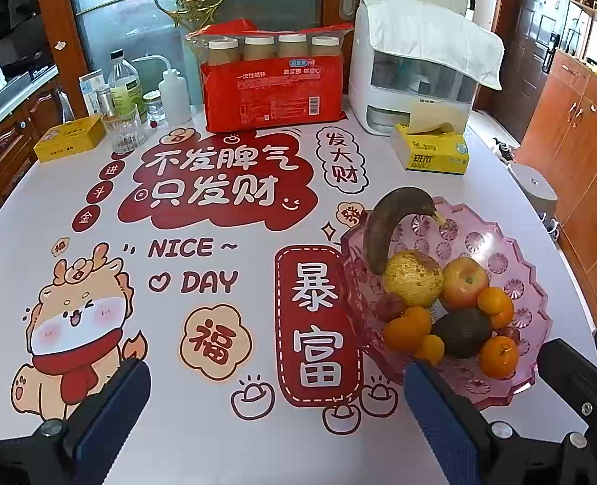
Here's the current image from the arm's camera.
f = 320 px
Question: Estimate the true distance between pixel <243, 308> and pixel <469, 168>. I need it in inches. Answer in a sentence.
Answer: I get 21.2 inches.

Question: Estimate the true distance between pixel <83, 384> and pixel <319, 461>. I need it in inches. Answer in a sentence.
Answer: I get 11.0 inches.

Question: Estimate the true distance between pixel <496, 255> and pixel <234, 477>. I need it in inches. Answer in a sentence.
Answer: I get 16.3 inches.

